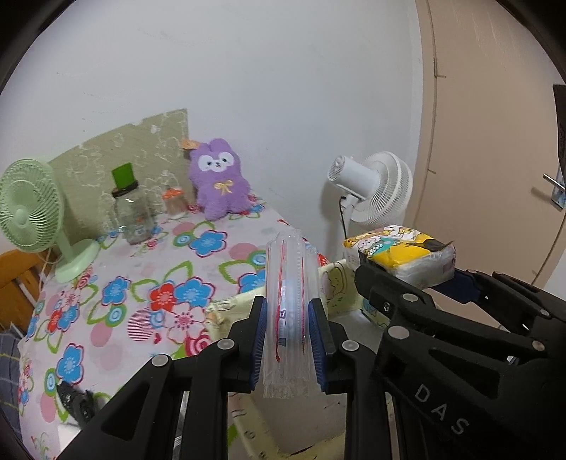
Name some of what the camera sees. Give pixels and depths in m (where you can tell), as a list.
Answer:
- purple plush rabbit (218, 179): 0.485 m
- small orange-lidded jar (175, 202): 0.495 m
- floral table (124, 283): 0.332 m
- green desk fan (32, 209)
- green lid (123, 176): 0.357 m
- pale yellow storage bin (340, 283): 0.229 m

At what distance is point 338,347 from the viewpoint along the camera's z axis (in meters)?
0.074

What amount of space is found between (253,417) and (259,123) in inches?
26.30

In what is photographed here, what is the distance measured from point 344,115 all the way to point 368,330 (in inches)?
28.96

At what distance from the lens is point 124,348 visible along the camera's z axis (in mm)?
226

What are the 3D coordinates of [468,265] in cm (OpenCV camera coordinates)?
(90.8, 9.2, 79.3)

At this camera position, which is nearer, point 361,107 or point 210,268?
point 210,268

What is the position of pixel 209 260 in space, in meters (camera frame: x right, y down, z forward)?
(-0.141, 0.024, 0.386)

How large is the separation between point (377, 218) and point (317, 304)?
1.965 ft

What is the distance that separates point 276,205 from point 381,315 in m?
0.584

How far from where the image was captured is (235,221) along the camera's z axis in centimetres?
49.9

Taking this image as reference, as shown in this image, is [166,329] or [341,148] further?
[341,148]

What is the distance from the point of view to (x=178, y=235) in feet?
1.514

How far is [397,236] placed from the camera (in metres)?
0.126

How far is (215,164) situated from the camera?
19.27 inches

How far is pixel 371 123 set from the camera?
745 mm

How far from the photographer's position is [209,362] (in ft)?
0.208

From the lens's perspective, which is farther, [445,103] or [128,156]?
[445,103]
